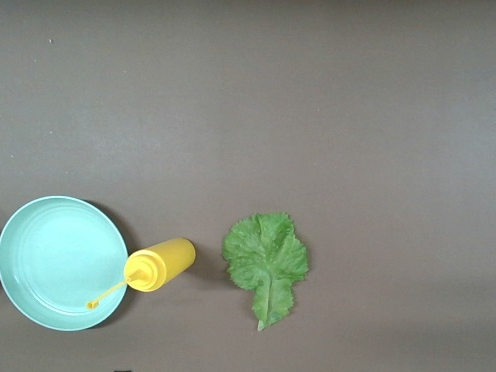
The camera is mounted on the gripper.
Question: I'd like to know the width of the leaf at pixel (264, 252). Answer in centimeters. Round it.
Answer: I'd say 11 cm.

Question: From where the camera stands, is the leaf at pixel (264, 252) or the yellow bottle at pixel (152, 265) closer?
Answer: Looks like the yellow bottle.

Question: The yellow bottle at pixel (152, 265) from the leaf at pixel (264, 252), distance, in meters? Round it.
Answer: Somewhere around 0.17 m.

